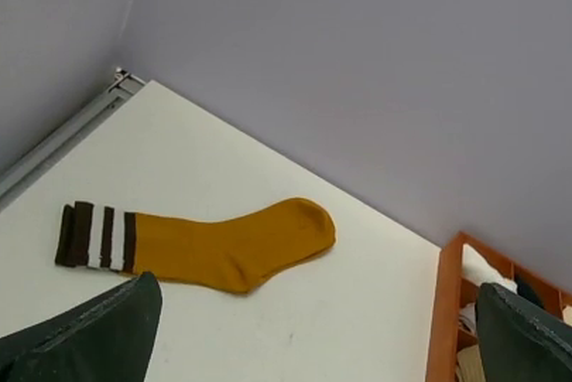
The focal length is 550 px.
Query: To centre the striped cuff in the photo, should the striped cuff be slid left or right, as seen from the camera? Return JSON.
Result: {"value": "right"}
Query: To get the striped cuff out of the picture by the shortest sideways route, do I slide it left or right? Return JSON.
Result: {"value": "left"}
